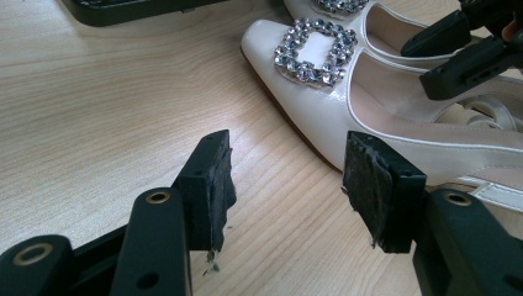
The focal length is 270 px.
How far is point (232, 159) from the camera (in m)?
0.153
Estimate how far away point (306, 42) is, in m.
0.161
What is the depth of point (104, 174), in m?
0.125
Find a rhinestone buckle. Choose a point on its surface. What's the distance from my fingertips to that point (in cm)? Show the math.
Where the fingertips would meet: pixel (285, 152), depth ≈ 11.2 cm
Rhinestone buckle: pixel (315, 49), depth ≈ 15.9 cm
Ahead = object depth - fingertip depth = 15.9 - 11.2 = 4.7 cm
Right of the fingertips ≈ 2.2 cm
Down from the fingertips ≈ -6.0 cm
Straight-line distance = √(ahead² + right² + down²) = √(4.7² + 2.2² + (-6.0)²) = 7.9 cm
